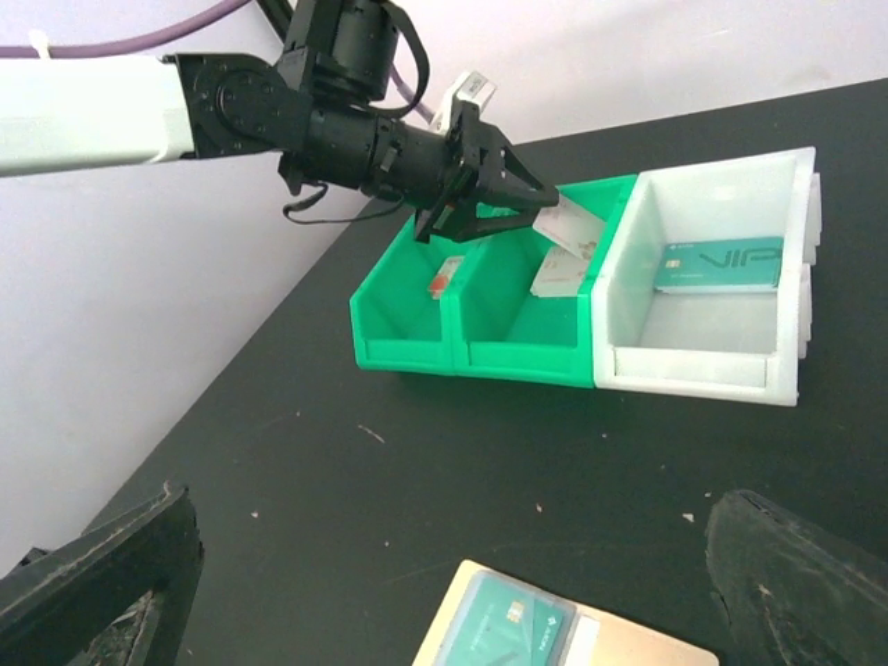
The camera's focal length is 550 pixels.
1. Suppose a light puff of air blows the teal card @ <744, 264> slightly toward the camera's left. Do the teal card @ <744, 264> and the white credit card @ <569, 225> end up closer together or further apart?
closer together
2. For someone opposite the camera, to bring the teal card @ <744, 264> closer to the white credit card @ <569, 225>, should I say move it to your left or right?
right
